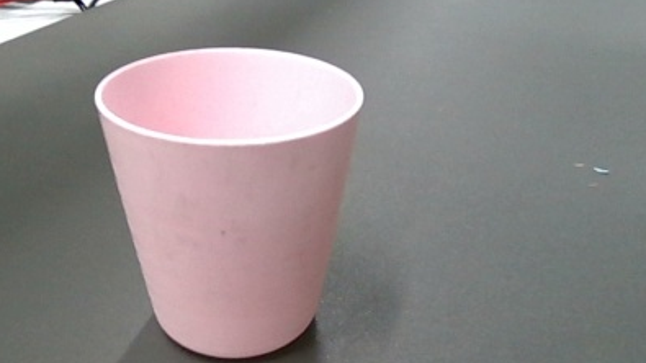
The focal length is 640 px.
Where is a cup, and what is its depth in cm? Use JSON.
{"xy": [229, 205], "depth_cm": 16.3}
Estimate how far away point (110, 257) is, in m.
0.251
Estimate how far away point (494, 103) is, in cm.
40.4
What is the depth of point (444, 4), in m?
0.638
